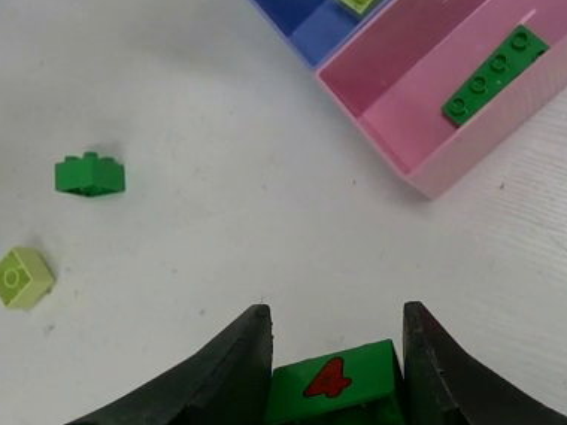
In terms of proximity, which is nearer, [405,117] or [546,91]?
[546,91]

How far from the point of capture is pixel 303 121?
0.378 metres

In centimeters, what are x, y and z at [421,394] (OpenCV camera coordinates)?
(2.4, 3.1, 9.8)

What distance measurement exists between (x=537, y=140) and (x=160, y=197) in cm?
24.8

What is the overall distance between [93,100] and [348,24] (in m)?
0.199

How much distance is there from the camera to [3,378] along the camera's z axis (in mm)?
458

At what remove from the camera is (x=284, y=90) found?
387mm

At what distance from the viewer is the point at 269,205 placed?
1.248ft

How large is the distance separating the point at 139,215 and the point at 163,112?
73 millimetres

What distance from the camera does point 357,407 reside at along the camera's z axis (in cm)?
13.2

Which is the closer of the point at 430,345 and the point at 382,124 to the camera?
the point at 430,345

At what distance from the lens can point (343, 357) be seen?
13.7 cm

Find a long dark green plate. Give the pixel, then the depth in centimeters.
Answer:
(493,76), 31.5 centimeters

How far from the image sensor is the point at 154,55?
1.423 feet

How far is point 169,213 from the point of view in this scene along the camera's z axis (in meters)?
0.412

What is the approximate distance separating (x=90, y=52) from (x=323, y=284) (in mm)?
252

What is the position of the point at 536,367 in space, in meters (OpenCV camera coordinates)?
(0.136, 0.084, 0.300)

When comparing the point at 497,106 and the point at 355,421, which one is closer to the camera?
the point at 355,421
